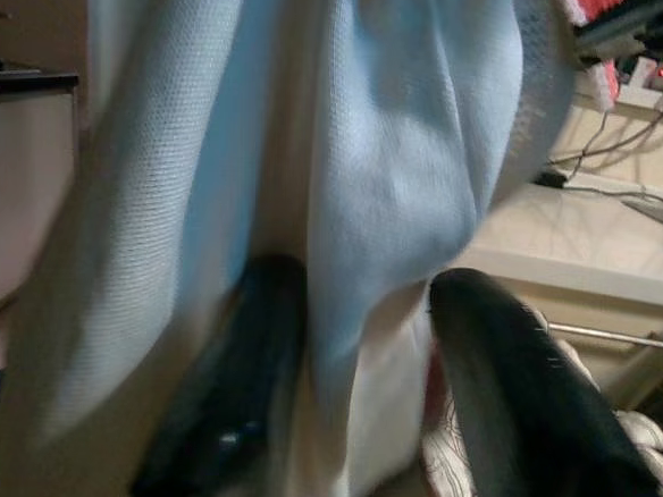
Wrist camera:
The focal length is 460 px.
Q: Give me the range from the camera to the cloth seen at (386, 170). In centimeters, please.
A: 8.4
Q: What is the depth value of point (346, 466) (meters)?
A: 0.099
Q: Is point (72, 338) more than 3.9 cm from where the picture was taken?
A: Yes
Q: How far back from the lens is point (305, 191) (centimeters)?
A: 8.5
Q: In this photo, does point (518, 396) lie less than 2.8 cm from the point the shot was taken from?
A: No
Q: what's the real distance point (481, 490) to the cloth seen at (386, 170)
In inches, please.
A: 2.1
